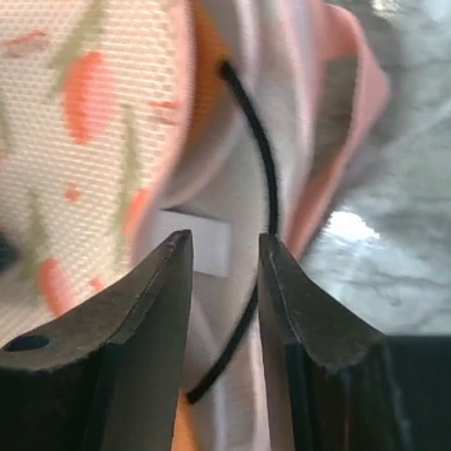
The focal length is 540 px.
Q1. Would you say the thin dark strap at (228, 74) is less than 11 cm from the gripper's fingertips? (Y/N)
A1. Y

